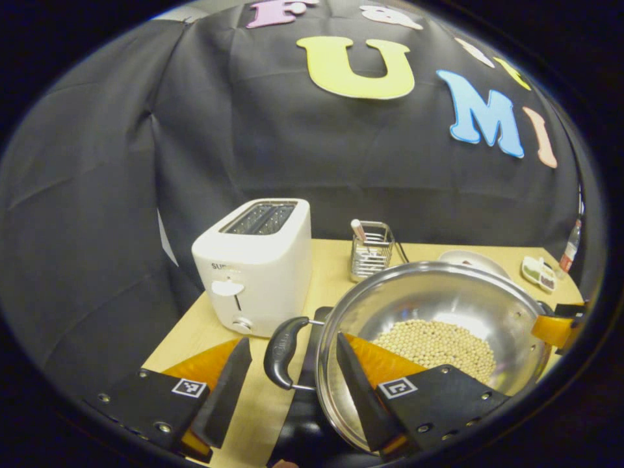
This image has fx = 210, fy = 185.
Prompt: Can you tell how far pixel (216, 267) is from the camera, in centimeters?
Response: 22.4 centimeters.

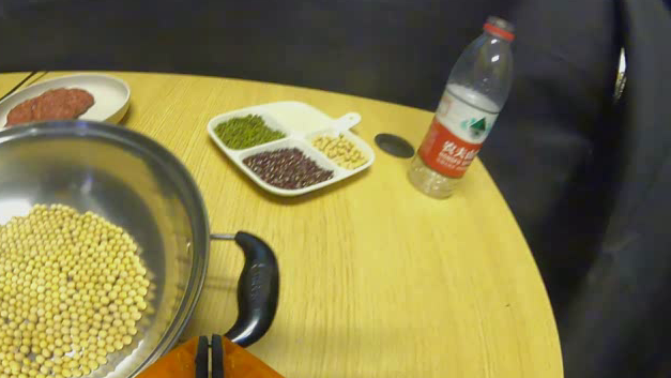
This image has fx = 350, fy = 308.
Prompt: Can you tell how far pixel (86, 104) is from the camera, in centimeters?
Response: 36.1 centimeters.

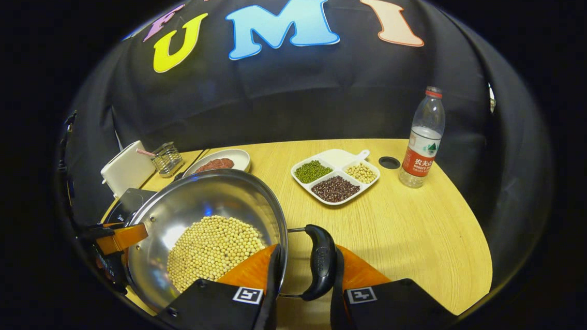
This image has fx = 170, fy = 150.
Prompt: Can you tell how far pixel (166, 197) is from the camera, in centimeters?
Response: 22.4 centimeters.

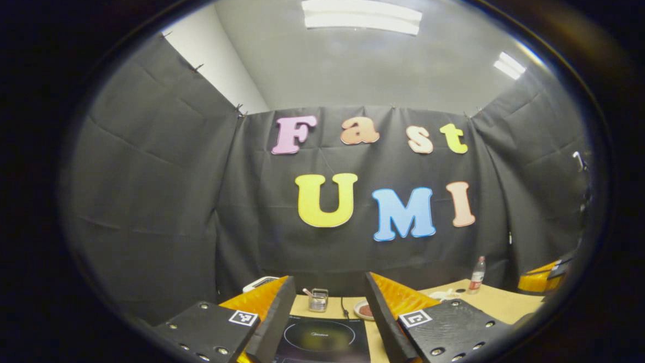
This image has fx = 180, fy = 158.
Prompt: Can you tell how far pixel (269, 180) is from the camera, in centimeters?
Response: 108.3 centimeters.

